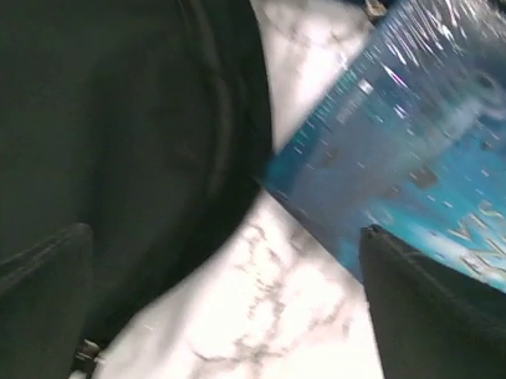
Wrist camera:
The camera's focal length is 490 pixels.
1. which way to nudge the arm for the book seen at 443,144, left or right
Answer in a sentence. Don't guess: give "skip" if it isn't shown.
To grasp the book seen at 443,144, the jaws have to slide right.
